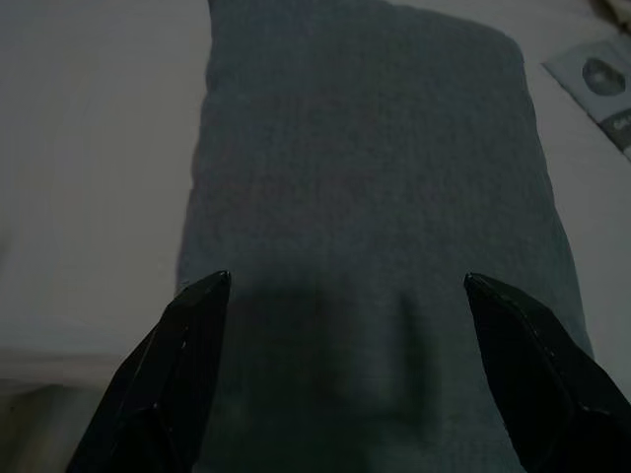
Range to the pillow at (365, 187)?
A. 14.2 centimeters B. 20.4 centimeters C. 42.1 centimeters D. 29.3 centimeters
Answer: B
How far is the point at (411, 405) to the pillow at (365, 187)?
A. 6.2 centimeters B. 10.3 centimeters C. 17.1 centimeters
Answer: B
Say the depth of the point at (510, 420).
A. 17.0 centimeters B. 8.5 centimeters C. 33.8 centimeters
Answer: B
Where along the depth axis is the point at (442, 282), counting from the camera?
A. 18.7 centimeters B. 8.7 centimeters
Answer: A
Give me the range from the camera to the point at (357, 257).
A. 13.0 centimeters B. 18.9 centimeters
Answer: B
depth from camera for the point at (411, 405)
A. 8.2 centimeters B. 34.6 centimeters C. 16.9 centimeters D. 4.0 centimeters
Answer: C
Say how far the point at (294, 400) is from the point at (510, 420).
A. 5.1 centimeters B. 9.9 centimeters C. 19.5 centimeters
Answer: B
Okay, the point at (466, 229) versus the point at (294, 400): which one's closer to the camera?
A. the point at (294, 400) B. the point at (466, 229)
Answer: A
